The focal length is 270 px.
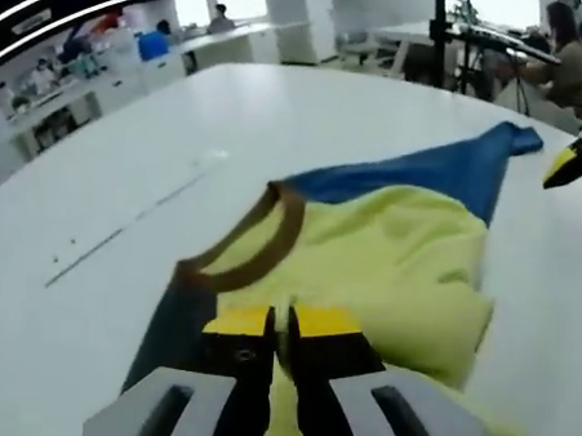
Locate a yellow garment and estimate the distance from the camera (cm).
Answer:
[391,261], 20.1 cm

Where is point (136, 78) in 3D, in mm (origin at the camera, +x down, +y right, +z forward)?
(-1061, -1203, 1673)

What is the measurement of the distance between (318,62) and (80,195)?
3.852m

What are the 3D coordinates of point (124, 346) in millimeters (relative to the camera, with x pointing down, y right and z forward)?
(104, -126, 167)

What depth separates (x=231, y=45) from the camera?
249.7 centimetres

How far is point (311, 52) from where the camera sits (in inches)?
130.68

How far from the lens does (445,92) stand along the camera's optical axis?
482 mm

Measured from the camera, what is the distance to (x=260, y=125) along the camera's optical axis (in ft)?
1.378

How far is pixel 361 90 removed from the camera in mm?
505

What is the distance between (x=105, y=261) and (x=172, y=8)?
271.22 inches

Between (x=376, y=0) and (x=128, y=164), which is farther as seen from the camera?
(x=376, y=0)

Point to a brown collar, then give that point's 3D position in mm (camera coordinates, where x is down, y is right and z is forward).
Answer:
(243, 250), at (28, -39, 224)

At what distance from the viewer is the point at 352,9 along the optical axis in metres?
3.574

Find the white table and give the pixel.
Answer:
(36, 325)

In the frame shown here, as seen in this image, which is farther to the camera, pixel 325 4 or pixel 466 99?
pixel 325 4

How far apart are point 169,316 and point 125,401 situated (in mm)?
149

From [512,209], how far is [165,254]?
1.171 feet

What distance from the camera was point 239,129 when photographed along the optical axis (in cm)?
41.9

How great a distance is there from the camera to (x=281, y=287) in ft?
0.651

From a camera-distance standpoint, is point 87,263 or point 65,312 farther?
point 87,263
